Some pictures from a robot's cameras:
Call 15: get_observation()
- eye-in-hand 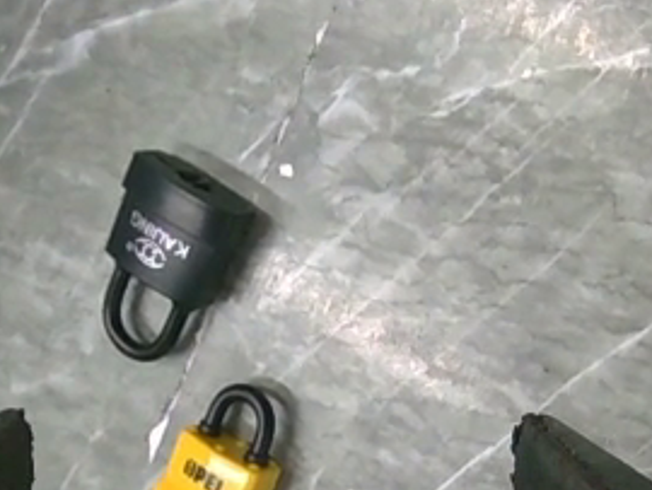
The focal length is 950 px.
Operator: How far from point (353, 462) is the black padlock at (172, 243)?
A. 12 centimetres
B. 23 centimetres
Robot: A. 12 centimetres
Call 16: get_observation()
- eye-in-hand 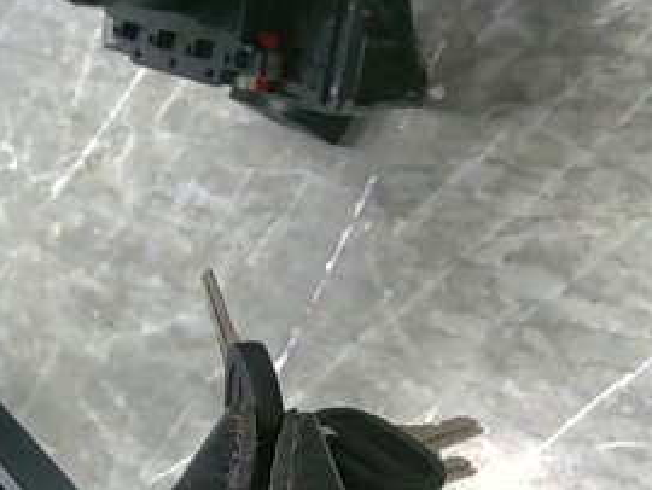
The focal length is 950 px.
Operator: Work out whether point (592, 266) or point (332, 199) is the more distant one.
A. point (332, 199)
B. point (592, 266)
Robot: A. point (332, 199)
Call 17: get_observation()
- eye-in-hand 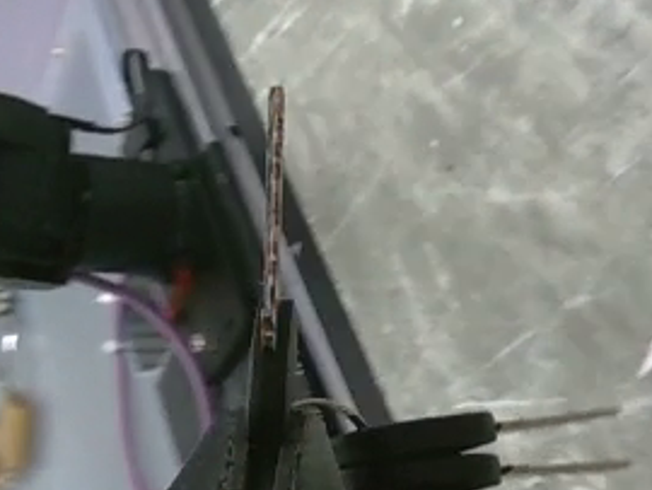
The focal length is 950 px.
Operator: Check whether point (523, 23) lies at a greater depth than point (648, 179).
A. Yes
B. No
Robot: A. Yes
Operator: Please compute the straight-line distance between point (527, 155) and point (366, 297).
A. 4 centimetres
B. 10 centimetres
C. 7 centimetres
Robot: B. 10 centimetres
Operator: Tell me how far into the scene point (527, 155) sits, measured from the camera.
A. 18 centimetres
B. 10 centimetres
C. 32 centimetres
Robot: C. 32 centimetres
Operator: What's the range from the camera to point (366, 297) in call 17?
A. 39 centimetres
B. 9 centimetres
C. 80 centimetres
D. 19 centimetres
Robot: A. 39 centimetres
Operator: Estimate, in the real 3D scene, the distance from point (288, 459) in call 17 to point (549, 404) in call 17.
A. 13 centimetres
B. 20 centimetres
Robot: B. 20 centimetres
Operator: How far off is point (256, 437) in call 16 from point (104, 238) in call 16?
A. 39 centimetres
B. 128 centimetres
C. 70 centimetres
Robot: A. 39 centimetres
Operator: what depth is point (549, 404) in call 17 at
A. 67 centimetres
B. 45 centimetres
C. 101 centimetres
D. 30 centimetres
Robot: D. 30 centimetres
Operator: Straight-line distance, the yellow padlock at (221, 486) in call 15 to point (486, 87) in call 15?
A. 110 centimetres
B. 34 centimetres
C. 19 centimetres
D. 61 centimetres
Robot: C. 19 centimetres
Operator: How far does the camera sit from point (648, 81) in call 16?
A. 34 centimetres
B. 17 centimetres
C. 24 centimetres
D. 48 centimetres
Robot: A. 34 centimetres
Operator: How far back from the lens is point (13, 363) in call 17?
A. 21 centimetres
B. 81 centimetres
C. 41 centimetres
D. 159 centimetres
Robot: B. 81 centimetres
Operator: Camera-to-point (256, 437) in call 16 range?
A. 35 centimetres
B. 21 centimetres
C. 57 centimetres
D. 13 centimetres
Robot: D. 13 centimetres
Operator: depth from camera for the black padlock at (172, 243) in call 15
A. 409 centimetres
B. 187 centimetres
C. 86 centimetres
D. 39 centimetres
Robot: D. 39 centimetres
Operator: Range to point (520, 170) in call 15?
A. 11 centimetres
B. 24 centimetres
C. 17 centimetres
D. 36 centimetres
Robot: D. 36 centimetres
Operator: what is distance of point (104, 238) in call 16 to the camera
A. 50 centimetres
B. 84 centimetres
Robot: A. 50 centimetres
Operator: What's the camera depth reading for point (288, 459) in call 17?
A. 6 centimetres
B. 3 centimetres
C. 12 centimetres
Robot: C. 12 centimetres
